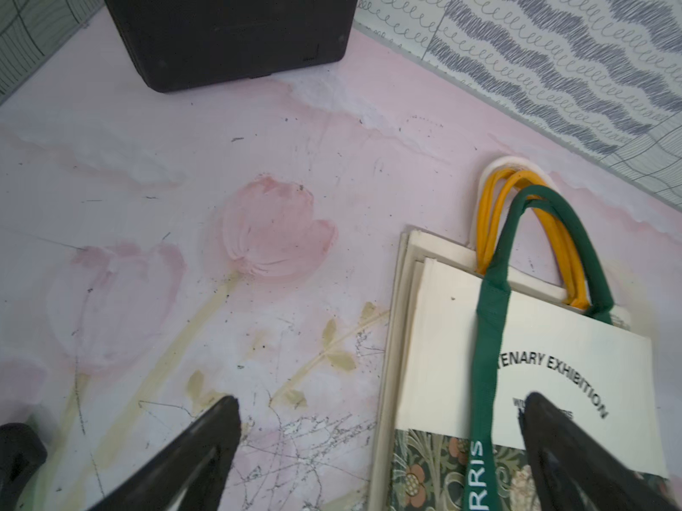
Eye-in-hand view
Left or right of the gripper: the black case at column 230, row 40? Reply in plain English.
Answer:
The answer is left.
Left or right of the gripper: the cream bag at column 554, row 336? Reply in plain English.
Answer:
The answer is right.
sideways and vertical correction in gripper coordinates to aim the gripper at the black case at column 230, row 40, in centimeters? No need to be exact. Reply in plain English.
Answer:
Move the gripper 15 cm to the left and 13 cm up.
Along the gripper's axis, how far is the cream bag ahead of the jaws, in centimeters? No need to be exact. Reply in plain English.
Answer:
19 cm along the approach axis.
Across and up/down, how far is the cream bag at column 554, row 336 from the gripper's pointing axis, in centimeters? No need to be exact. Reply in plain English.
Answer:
Aligning the claw with the cream bag at column 554, row 336 in the gripper's own frame takes 20 cm to the right and 15 cm down.
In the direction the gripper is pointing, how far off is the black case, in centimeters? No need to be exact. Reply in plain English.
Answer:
I'd say 27 cm.
